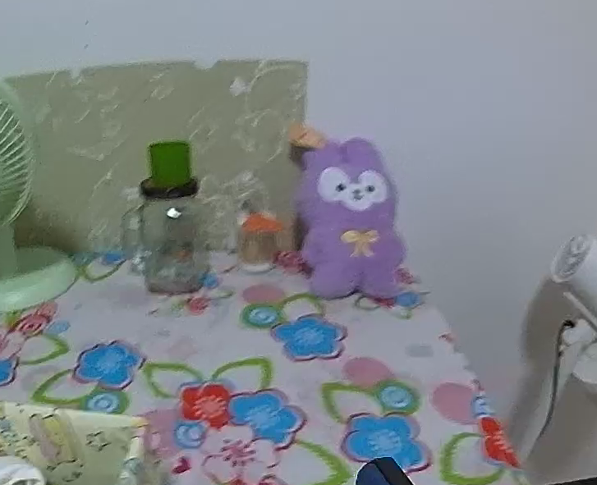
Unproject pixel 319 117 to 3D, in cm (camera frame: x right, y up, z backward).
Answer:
(3.6, 17.7, -71.1)

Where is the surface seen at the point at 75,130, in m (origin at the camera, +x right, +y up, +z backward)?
(-0.310, 0.172, -0.670)

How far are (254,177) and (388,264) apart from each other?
0.761 ft

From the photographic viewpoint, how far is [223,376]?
1.586 ft

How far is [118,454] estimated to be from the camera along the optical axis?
0.284 metres

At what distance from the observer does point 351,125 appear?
0.721 meters

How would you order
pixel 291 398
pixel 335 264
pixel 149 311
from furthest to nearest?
pixel 335 264
pixel 149 311
pixel 291 398

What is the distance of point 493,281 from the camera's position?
2.772ft

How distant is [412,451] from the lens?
40.6cm

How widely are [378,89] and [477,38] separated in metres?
0.184

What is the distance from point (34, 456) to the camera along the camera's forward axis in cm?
28.4

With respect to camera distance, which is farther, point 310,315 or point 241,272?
point 241,272

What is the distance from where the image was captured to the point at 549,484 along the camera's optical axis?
1.129m

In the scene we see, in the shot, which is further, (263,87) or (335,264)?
(263,87)

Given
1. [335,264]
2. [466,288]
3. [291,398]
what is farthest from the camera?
[466,288]

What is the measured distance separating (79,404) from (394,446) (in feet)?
0.959

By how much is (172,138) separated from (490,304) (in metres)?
0.601

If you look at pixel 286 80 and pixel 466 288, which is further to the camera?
pixel 466 288

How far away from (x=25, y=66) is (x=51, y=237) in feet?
0.901

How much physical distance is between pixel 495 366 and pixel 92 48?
0.878m

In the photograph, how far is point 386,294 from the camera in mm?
649

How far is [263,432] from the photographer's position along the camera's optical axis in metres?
0.414

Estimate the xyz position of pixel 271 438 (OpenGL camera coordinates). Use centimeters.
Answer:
(-1.9, -16.5, -40.8)
